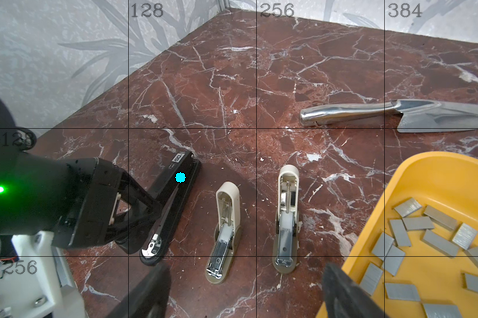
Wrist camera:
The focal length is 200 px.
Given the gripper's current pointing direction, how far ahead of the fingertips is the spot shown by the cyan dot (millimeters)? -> ~184 millimetres
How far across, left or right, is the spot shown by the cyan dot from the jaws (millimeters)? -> left: 89 millimetres
